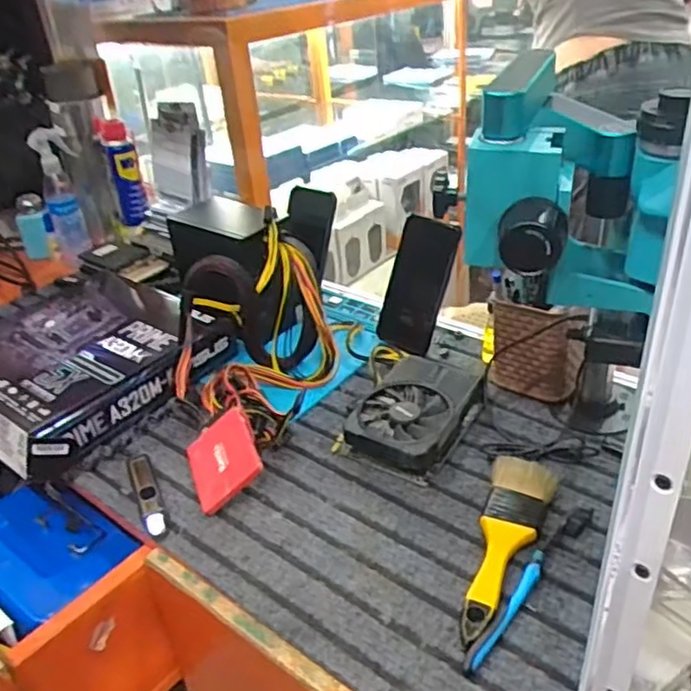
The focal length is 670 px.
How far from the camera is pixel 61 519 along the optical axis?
29.44 inches

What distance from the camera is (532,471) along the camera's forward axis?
616 mm

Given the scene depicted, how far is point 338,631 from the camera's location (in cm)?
51.5

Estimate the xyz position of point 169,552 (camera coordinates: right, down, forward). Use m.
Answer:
(-0.158, 0.185, 0.600)

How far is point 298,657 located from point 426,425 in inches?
9.87

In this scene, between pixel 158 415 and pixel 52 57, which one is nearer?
pixel 158 415

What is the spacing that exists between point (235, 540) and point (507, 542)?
0.781 feet

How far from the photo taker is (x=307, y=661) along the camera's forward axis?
0.500 metres

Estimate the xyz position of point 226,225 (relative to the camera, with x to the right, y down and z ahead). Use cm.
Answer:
(-18.5, -18.6, 104.3)

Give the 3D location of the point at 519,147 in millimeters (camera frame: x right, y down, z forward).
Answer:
(131, -149, 506)

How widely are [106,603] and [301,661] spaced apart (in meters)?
0.206

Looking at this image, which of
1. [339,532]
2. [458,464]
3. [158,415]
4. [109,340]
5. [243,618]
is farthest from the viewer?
[109,340]

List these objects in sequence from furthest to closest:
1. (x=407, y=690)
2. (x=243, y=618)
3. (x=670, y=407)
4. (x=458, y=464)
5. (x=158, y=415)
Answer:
1. (x=158, y=415)
2. (x=458, y=464)
3. (x=243, y=618)
4. (x=407, y=690)
5. (x=670, y=407)

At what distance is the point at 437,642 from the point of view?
0.500m

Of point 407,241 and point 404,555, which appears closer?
point 404,555

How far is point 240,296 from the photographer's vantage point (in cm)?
76.3

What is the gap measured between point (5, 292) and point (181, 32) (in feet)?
1.877

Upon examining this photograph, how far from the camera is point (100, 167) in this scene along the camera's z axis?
1160mm

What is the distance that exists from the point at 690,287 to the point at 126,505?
1.809 ft

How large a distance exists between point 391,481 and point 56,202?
2.553ft

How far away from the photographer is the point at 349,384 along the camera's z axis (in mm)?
795

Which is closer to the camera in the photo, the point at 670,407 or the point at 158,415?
the point at 670,407

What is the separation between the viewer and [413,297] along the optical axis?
87.7cm
